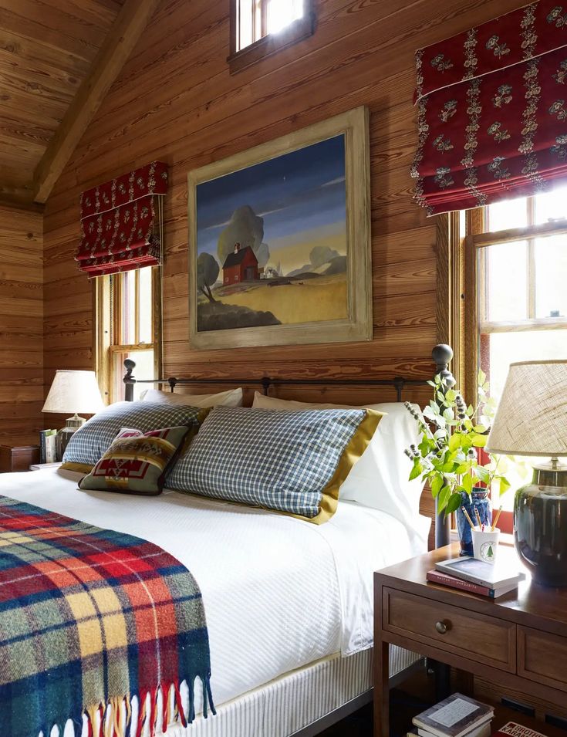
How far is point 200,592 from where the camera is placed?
1.52 m

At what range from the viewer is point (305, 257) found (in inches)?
112

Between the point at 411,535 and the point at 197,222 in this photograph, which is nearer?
the point at 411,535

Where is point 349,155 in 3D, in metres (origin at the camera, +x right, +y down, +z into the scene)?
(0.27, -0.86, 2.67)

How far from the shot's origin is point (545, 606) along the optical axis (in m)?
1.50

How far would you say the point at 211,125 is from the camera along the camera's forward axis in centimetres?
338

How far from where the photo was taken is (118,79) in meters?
4.10

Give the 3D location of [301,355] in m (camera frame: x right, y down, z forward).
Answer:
(0.08, -0.06, 2.91)

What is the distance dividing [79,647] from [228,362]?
2.04 m

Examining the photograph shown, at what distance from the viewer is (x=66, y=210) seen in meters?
4.55

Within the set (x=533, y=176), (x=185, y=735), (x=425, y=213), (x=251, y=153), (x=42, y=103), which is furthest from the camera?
(x=42, y=103)

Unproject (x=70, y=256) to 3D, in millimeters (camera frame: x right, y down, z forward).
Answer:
(-1460, -767, 4539)

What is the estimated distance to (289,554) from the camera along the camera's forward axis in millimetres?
1756

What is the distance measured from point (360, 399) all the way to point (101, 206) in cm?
229

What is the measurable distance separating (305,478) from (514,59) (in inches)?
58.7

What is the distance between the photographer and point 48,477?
2842 millimetres

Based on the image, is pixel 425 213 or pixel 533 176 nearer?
pixel 533 176

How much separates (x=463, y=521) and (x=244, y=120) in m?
2.23

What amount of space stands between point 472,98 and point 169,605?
6.11 feet

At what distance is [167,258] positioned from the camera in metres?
3.67

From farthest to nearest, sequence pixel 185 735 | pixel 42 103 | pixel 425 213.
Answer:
pixel 42 103, pixel 425 213, pixel 185 735

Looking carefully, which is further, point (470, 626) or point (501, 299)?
point (501, 299)

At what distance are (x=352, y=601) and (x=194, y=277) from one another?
80.2 inches
